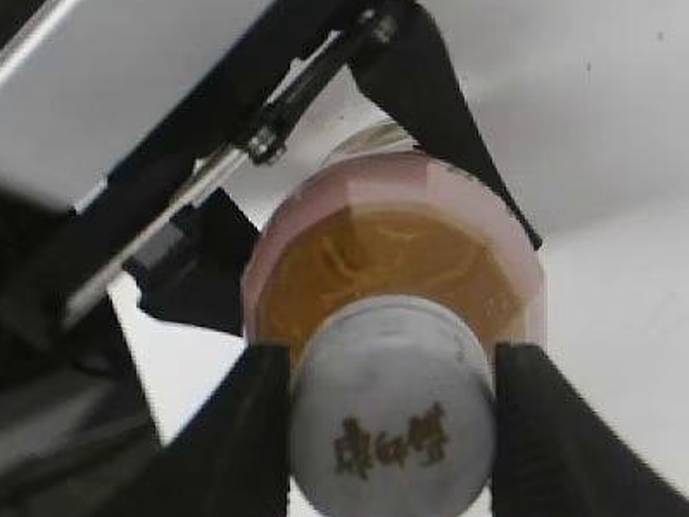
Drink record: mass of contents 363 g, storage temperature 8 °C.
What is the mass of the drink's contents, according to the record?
363 g
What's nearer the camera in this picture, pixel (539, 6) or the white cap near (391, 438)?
The white cap near (391, 438) is closer to the camera.
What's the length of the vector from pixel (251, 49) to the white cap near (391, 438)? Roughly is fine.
Around 10 centimetres.
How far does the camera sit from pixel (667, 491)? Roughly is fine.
Approximately 8 centimetres.
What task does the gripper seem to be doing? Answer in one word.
Grasping
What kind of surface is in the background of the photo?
The background is a plain, whitish surface with a few small dark specks.
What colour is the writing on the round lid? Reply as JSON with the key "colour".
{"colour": "brown"}
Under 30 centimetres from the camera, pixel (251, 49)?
yes
